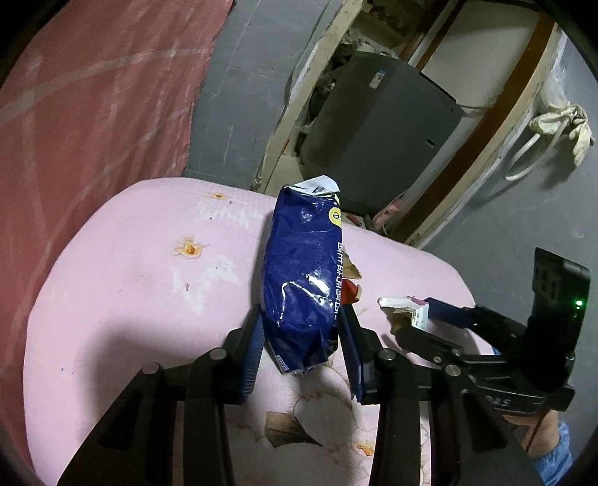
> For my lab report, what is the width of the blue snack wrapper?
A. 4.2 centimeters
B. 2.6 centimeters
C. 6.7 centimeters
A.
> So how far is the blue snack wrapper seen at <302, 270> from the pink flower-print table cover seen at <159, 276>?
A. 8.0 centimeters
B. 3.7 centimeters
A.
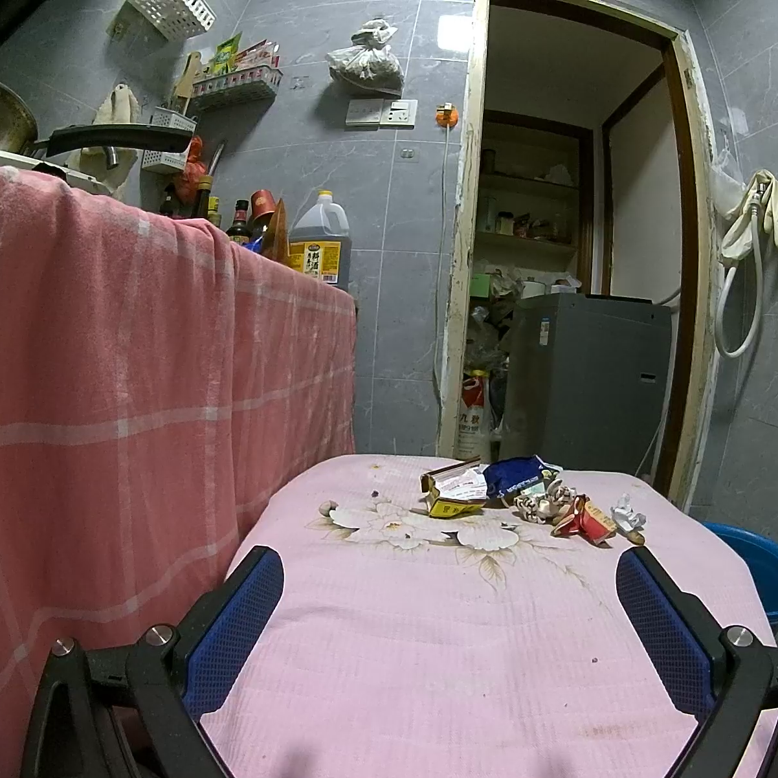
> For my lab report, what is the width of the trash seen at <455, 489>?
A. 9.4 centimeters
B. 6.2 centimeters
B.
